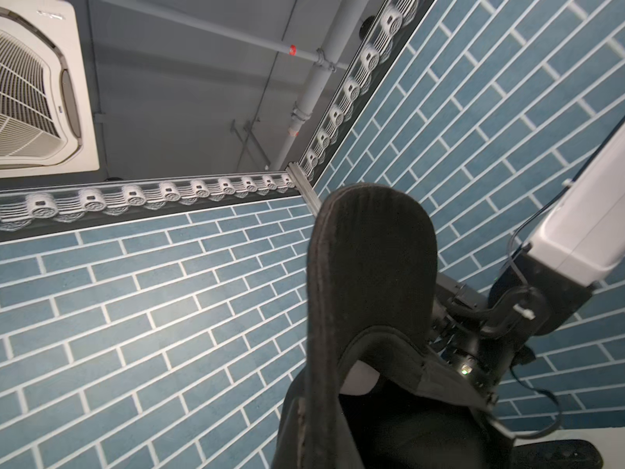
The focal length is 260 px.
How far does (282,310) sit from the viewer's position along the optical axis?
0.66 m

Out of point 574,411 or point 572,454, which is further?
point 574,411

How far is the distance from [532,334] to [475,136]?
459mm

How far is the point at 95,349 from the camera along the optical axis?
0.44 m

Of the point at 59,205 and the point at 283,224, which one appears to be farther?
the point at 283,224

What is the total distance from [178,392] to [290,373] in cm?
23.0

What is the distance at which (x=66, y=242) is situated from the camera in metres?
0.52

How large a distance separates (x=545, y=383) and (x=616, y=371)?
0.12 m

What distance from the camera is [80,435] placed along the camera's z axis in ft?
1.25

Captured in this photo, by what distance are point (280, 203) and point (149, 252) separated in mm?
401

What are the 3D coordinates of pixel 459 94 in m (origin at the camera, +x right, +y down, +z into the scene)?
(0.313, -0.275, 0.570)

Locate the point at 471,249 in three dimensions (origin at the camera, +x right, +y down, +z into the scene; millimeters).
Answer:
(367, 36, 600)

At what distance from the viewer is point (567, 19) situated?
449mm

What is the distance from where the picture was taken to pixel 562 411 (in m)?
0.52

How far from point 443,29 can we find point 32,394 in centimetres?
95.0

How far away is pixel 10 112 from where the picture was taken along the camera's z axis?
45.21 inches

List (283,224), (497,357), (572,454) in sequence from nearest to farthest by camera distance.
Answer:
(497,357) → (572,454) → (283,224)

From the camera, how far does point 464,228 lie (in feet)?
1.98

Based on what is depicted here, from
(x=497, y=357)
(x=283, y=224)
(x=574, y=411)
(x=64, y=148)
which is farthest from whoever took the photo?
(x=64, y=148)

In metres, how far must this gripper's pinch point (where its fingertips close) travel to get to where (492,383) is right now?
0.24

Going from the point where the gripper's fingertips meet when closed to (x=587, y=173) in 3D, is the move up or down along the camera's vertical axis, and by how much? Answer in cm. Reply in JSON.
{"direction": "up", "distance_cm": 10.2}

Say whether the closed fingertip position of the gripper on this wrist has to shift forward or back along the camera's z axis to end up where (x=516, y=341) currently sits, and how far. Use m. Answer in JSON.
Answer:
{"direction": "forward", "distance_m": 0.144}

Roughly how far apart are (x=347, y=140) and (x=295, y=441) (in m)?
0.80

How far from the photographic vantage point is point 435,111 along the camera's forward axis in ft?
2.00

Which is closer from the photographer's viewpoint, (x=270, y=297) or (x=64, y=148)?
(x=270, y=297)

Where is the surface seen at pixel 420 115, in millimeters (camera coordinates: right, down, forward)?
(256, -260, 633)

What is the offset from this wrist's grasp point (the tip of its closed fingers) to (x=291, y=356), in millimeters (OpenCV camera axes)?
(-51, 217, 520)
